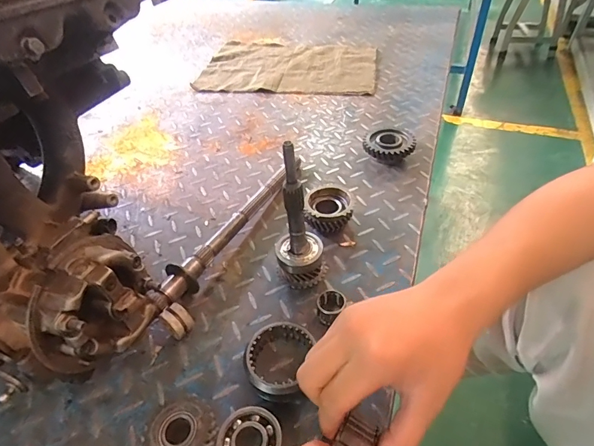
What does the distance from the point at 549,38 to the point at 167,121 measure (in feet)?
8.008

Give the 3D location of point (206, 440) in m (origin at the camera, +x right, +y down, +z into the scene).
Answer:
(-0.070, 0.168, 0.293)

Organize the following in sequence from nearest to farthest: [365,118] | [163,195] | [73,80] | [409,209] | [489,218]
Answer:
[73,80] < [409,209] < [163,195] < [365,118] < [489,218]

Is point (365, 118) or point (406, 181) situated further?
point (365, 118)

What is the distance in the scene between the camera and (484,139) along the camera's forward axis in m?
1.743

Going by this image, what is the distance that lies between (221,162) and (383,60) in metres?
0.479

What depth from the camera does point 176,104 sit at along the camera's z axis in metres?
0.783

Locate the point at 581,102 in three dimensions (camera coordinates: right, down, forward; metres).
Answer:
(1.295, -0.546, 1.723)

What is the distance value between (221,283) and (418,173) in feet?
1.099

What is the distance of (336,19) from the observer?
3.560 feet

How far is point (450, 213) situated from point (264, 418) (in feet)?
4.340

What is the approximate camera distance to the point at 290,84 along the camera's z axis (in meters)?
0.810

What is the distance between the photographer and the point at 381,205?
0.524 metres

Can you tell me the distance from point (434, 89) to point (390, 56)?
17.7 cm

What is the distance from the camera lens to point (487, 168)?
1.628m

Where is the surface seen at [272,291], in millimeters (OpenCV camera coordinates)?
(-28, 78, 430)

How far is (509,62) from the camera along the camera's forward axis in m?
2.299

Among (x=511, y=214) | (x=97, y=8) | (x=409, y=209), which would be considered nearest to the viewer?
(x=97, y=8)

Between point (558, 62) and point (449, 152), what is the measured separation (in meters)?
1.046

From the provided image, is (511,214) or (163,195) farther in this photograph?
(163,195)

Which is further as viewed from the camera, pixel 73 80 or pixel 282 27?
pixel 282 27

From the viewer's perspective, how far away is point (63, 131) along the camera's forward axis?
0.401 meters

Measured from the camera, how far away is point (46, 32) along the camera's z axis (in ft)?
0.888
